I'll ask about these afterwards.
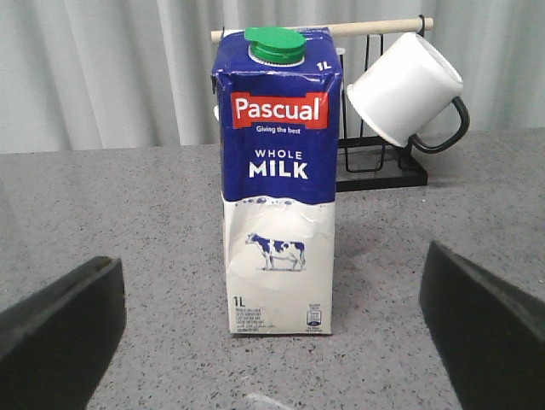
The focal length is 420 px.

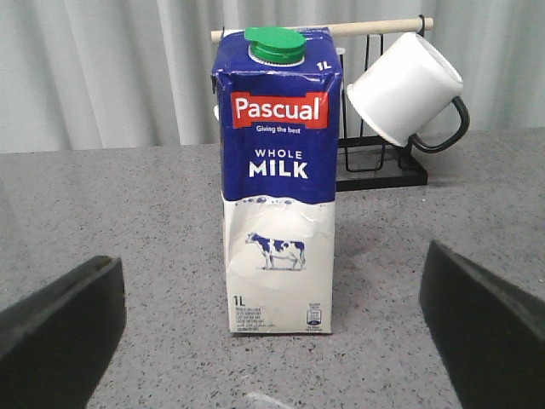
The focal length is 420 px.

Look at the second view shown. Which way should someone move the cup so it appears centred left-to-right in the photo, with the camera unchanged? left
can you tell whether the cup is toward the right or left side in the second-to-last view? right
